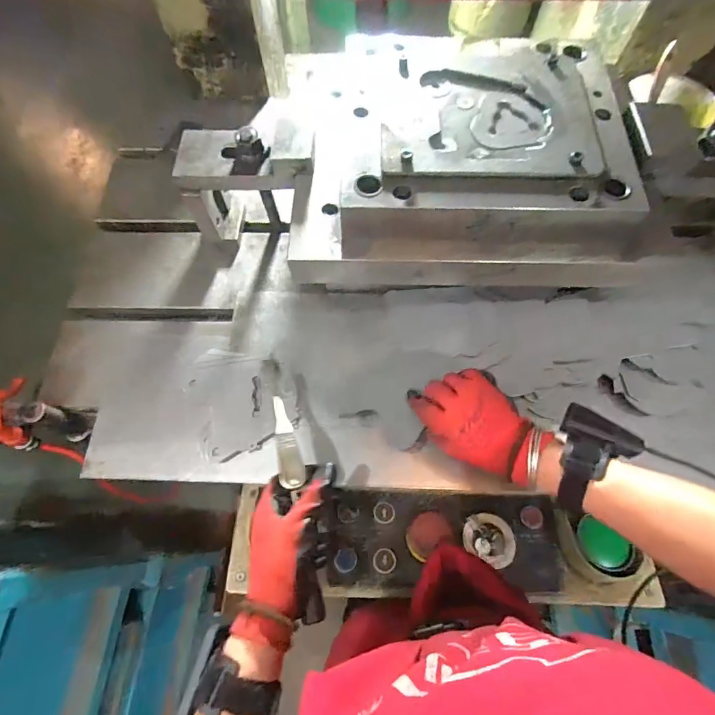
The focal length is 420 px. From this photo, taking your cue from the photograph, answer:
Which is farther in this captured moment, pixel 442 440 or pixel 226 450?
pixel 226 450

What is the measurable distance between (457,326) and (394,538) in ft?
0.993

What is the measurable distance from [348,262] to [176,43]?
52.4 centimetres

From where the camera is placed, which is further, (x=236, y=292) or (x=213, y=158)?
(x=236, y=292)

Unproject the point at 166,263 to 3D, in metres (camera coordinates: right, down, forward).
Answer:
(-0.295, -0.145, 0.641)

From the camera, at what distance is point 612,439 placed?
39.3 cm

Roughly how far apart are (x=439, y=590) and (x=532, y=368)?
0.281 metres

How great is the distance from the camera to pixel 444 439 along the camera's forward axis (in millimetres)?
426

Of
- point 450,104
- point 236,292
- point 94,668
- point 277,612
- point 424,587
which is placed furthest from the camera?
point 94,668

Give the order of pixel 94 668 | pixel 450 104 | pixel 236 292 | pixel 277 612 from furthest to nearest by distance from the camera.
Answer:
pixel 94 668
pixel 236 292
pixel 450 104
pixel 277 612

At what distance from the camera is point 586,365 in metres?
0.526

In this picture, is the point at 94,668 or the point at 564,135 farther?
the point at 94,668

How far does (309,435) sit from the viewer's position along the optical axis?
20.99 inches

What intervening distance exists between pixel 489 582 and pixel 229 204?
0.625 metres

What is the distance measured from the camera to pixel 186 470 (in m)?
0.511

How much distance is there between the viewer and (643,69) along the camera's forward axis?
71.1cm

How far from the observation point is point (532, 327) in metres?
0.531

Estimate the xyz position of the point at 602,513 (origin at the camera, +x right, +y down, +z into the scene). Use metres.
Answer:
(0.209, 0.133, 0.354)

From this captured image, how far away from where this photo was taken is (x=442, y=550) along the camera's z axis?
0.452m

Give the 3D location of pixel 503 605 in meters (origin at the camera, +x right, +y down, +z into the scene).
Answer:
(0.153, 0.259, 0.434)

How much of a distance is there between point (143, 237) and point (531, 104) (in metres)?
0.581

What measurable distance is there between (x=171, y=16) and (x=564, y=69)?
576mm

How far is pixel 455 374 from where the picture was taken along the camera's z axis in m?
0.448
